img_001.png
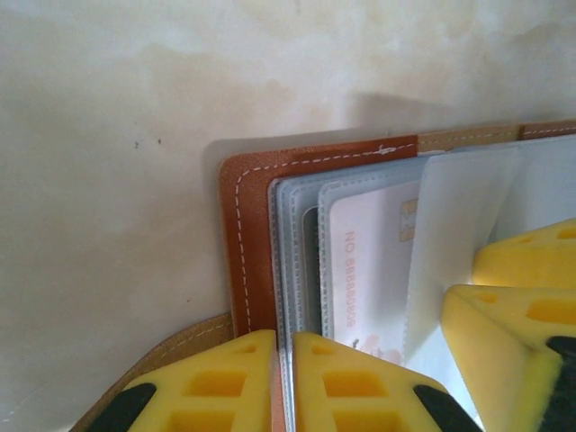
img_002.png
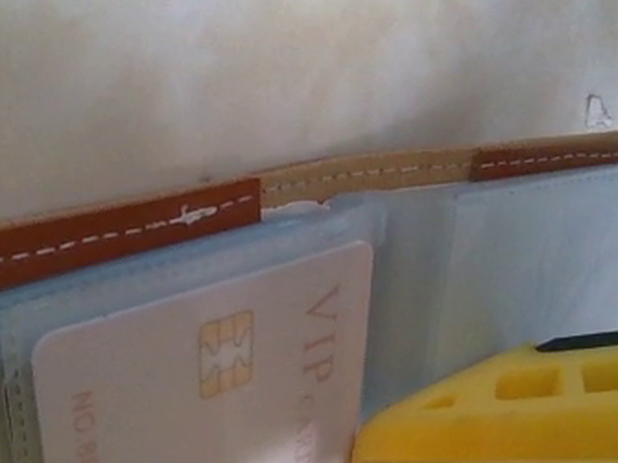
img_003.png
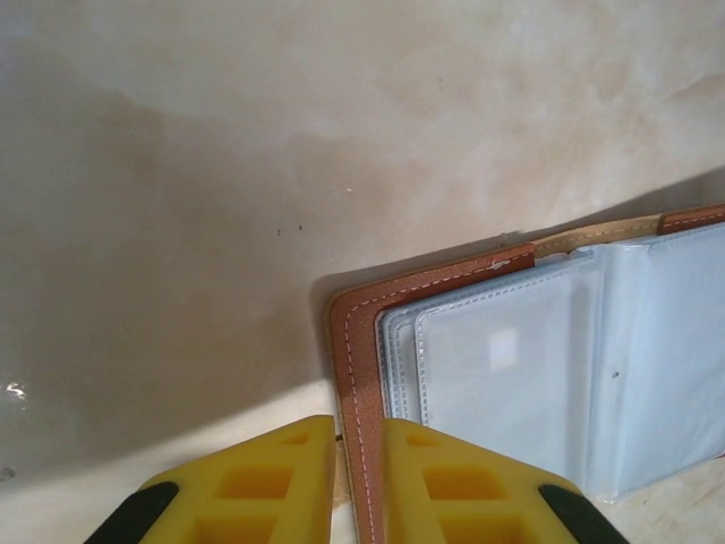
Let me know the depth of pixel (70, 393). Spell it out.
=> nine centimetres
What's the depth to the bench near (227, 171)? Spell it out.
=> nine centimetres
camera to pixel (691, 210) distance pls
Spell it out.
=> thirteen centimetres
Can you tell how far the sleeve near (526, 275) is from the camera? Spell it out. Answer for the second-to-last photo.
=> fourteen centimetres
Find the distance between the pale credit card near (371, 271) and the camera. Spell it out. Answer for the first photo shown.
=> ten centimetres
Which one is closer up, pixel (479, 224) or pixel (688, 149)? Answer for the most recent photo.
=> pixel (479, 224)
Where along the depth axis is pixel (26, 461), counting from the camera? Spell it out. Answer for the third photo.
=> nine centimetres
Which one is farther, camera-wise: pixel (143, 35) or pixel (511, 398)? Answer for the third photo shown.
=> pixel (511, 398)
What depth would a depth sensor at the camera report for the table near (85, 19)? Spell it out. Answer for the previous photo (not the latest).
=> eight centimetres
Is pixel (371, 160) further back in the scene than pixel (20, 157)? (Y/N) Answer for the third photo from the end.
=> Y
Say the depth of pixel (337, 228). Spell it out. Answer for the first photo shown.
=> nine centimetres
